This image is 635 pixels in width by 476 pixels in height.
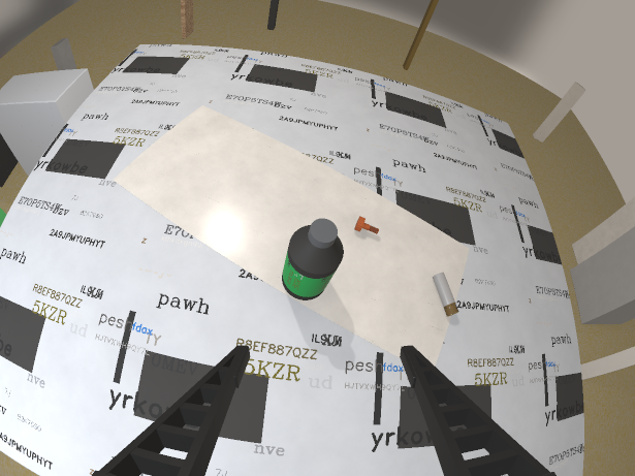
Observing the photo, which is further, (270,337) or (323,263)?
(270,337)

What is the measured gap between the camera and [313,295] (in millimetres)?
413

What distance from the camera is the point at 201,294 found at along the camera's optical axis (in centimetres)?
40.1

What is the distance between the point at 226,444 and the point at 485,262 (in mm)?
526

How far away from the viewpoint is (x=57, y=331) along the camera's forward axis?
32.0 centimetres

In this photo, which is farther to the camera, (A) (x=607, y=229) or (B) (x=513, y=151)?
(A) (x=607, y=229)

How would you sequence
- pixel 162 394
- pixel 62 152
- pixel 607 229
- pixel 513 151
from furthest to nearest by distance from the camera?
1. pixel 607 229
2. pixel 513 151
3. pixel 62 152
4. pixel 162 394

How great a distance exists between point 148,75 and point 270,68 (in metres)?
0.32

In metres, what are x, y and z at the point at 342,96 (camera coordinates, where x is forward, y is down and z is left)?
(0.691, -0.343, -0.059)

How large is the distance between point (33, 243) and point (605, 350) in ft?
10.33

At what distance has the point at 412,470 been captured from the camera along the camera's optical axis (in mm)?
326

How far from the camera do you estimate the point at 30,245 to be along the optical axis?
36.6cm

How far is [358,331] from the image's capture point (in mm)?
417

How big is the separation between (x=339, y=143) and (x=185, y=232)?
346 millimetres

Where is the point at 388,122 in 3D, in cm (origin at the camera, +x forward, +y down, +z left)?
(67.3, -27.1, -16.6)

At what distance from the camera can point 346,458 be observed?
325 millimetres

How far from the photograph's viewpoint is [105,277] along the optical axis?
14.91 inches
